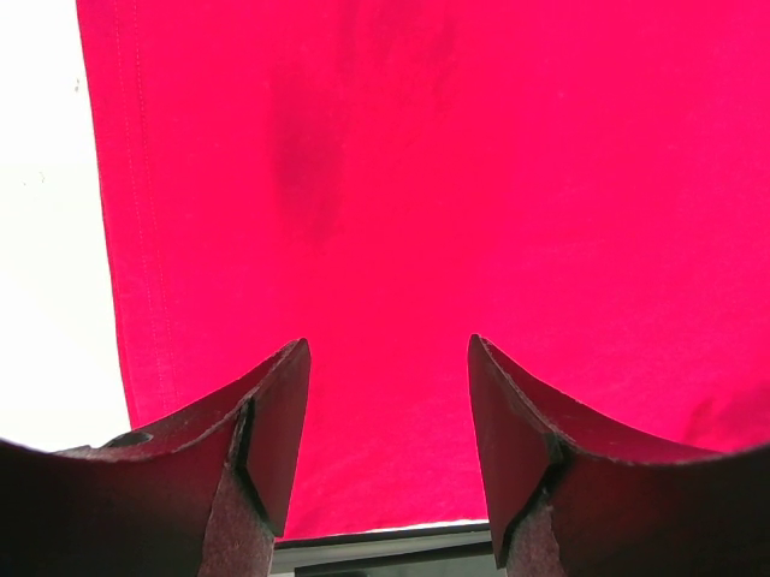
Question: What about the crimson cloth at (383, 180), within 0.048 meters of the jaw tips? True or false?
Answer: false

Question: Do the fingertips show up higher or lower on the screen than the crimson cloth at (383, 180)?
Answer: lower

